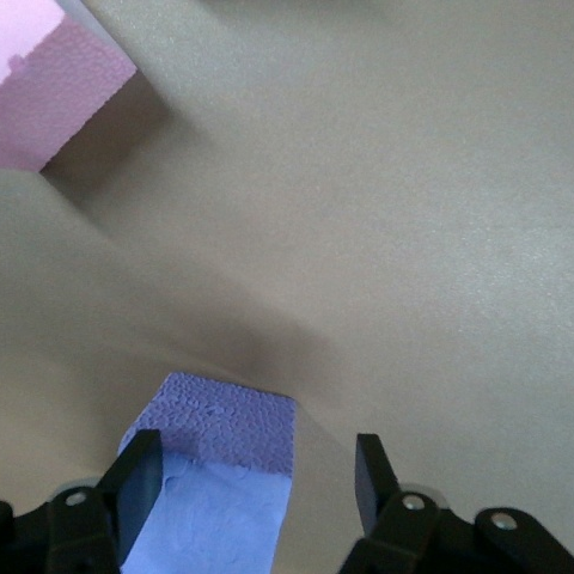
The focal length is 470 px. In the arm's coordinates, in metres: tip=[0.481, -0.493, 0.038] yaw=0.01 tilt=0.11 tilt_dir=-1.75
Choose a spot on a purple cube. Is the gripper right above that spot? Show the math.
Purple cube: pixel (218, 449)
Going straight down, the gripper lands at: (258, 467)
Error right in the image ≈ -0.013 m
Error up in the image ≈ 0.011 m
Image right, in the arm's axes = (cos(yaw), sin(yaw)) = (cos(0.01), sin(0.01)) = (1.000, 0.010)
Image up, in the arm's axes = (-sin(yaw), cos(yaw)) = (-0.010, 1.000)
Move = error right × image right + error up × image up = -0.013 × (1.000, 0.010) + 0.011 × (-0.010, 1.000) = (-0.013, 0.011) m
Goal = tip + move = (0.481, -0.493) + (-0.013, 0.011) = (0.468, -0.482) m
Length of the move = √((-0.013)² + 0.011²) = 0.017 m
Lined up (within 0.02 m)? 0.017 < 0.02, so yes
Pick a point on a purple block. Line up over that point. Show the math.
Purple block: pixel (215, 477)
Going straight down, the gripper lands at: (258, 467)
Error right in the image ≈ -0.013 m
Error up in the image ≈ 0.006 m, after correcting for the viewing angle (in raw pixels, the point is below the landing spot)
Image right, in the arm's axes = (cos(yaw), sin(yaw)) = (cos(0.01), sin(0.01)) = (1.000, 0.010)
Image up, in the arm's axes = (-sin(yaw), cos(yaw)) = (-0.010, 1.000)
Move = error right × image right + error up × image up = -0.013 × (1.000, 0.010) + 0.006 × (-0.010, 1.000) = (-0.013, 0.006) m
Goal = tip + move = (0.481, -0.493) + (-0.013, 0.006) = (0.468, -0.487) m
Length of the move = √((-0.013)² + 0.006²) = 0.014 m
Lined up already (within 0.02 m)? 0.014 < 0.02, so yes
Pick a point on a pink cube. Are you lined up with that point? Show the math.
Pink cube: pixel (4, 79)
Going straight down, the gripper lands at: (258, 467)
Error right in the image ≈ -0.065 m
Error up in the image ≈ 0.128 m
Image right, in the arm's axes = (cos(yaw), sin(yaw)) = (cos(0.01), sin(0.01)) = (1.000, 0.010)
Image up, in the arm's axes = (-sin(yaw), cos(yaw)) = (-0.010, 1.000)
Move = error right × image right + error up × image up = -0.065 × (1.000, 0.010) + 0.128 × (-0.010, 1.000) = (-0.066, 0.127) m
Goal = tip + move = (0.481, -0.493) + (-0.066, 0.127) = (0.415, -0.366) m
Length of the move = √((-0.066)² + 0.127²) = 0.143 m
Lined up (within 0.02 m)? 0.143 ≥ 0.02, so no
